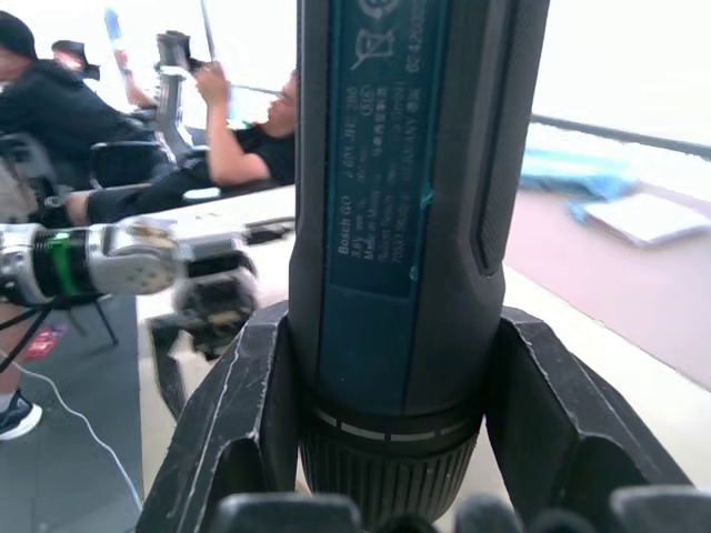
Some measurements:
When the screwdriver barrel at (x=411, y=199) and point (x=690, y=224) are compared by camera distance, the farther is point (x=690, y=224).
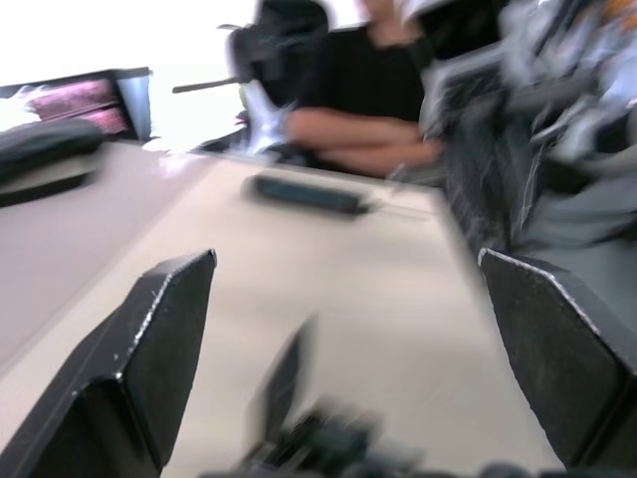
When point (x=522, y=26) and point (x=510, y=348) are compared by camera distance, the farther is point (x=522, y=26).
